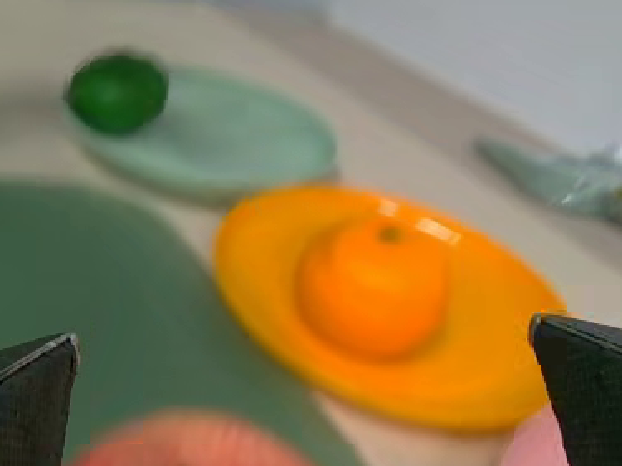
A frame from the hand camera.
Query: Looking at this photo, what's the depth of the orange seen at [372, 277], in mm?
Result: Close to 310 millimeters.
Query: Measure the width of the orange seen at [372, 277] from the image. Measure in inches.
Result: 2.9 inches, roughly.
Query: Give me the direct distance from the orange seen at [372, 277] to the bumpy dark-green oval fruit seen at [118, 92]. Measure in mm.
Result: Somewhere around 235 millimeters.
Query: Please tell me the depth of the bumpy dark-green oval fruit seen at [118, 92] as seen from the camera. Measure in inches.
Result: The camera is 17.3 inches from the bumpy dark-green oval fruit seen at [118, 92].
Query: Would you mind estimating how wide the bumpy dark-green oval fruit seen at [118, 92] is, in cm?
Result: Around 6.5 centimeters, I'd say.
